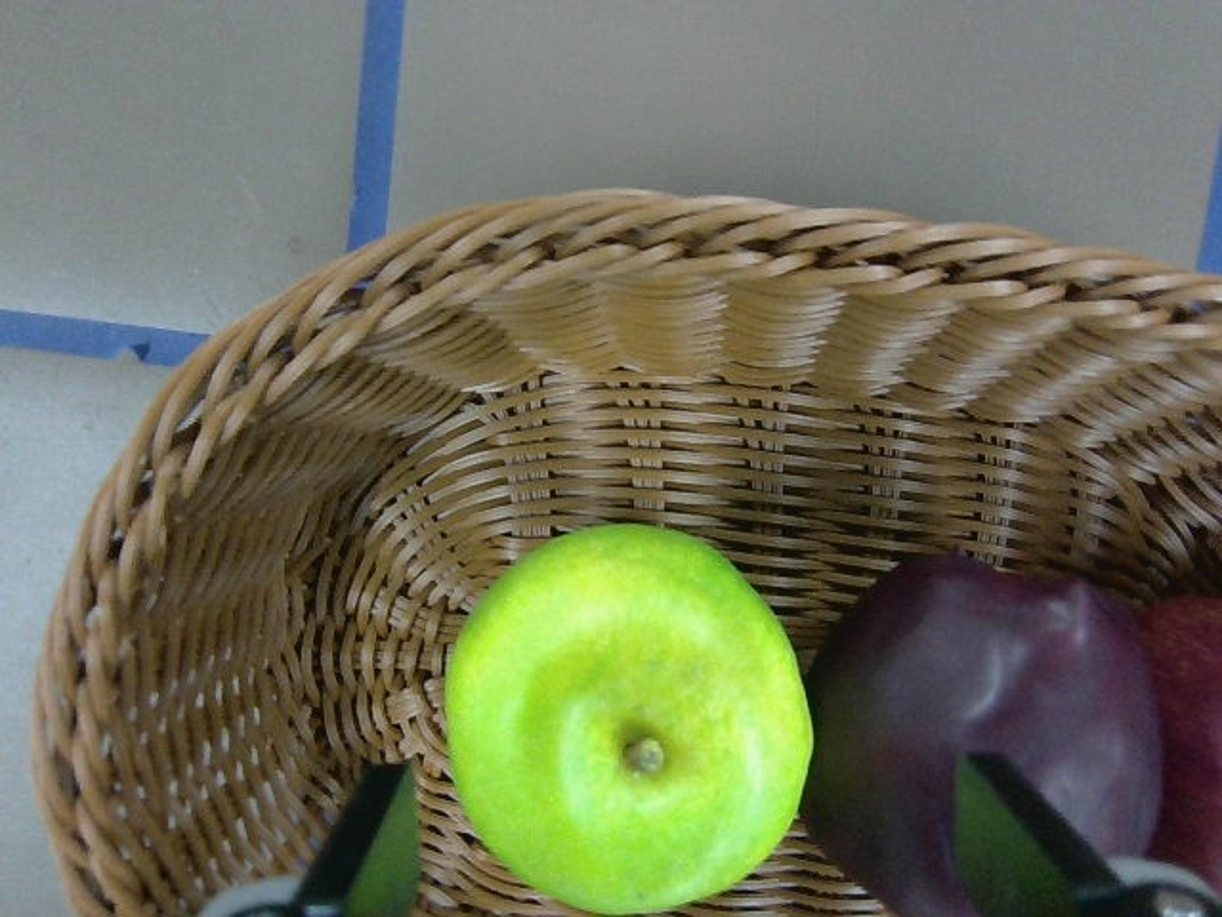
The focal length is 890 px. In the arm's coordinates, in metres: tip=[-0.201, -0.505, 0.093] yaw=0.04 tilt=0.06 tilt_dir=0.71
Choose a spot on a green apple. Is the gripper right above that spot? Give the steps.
Green apple: at (631, 715)
Going straight down, the gripper lands at: (672, 751)
Offset right in the picture ≈ -0.008 m
Offset up in the picture ≈ 0.007 m
Picture right, in the arm's axes = (cos(yaw), sin(yaw)) = (cos(0.04), sin(0.04)) = (0.999, 0.040)
Picture up, in the arm's axes = (-sin(yaw), cos(yaw)) = (-0.040, 0.999)
Move = offset right × picture right + offset up × picture up = -0.008 × (0.999, 0.040) + 0.007 × (-0.040, 0.999) = (-0.008, 0.007) m
Goal = tip + move = (-0.201, -0.505) + (-0.008, 0.007) = (-0.209, -0.498) m
Length of the move = √((-0.008)² + 0.007²) = 0.011 m
Lined up (within 0.02 m)? 0.011 < 0.02, so yes
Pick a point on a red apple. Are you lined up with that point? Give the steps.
Red apple: at (1180, 629)
Going straight down, the gripper lands at: (672, 751)
Offset right in the picture ≈ 0.127 m
Offset up in the picture ≈ 0.010 m
Picture right, in the arm's axes = (cos(yaw), sin(yaw)) = (cos(0.04), sin(0.04)) = (0.999, 0.040)
Picture up, in the arm's axes = (-sin(yaw), cos(yaw)) = (-0.040, 0.999)
Move = offset right × picture right + offset up × picture up = 0.127 × (0.999, 0.040) + 0.010 × (-0.040, 0.999) = (0.126, 0.015) m
Goal = tip + move = (-0.201, -0.505) + (0.126, 0.015) = (-0.075, -0.490) m
Length of the move = √(0.126² + 0.015²) = 0.127 m
Lined up (within 0.02 m)? 0.127 ≥ 0.02, so no
